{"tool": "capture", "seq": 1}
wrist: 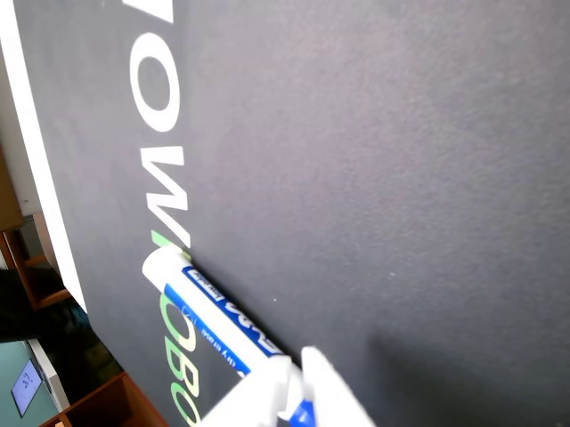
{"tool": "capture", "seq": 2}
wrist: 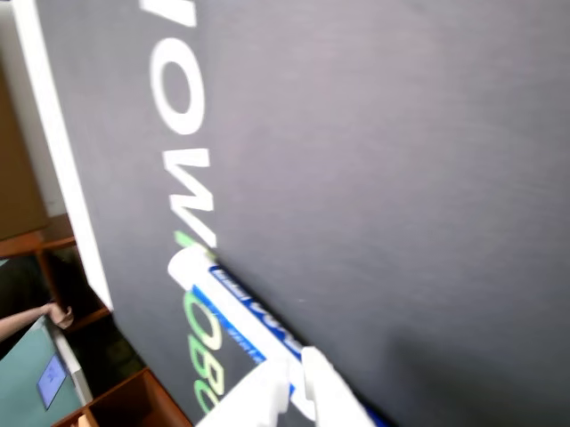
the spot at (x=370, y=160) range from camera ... 0.08m
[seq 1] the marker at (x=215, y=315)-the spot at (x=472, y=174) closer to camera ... the spot at (x=472, y=174)
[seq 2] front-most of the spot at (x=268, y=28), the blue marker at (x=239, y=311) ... the spot at (x=268, y=28)
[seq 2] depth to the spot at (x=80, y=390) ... 1.31m
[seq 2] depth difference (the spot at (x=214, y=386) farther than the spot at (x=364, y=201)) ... 0.12m
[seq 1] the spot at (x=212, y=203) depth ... 0.13m
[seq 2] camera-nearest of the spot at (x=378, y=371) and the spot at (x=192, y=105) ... the spot at (x=378, y=371)
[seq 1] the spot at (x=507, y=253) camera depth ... 0.06m
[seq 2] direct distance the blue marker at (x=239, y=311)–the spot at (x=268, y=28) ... 0.10m
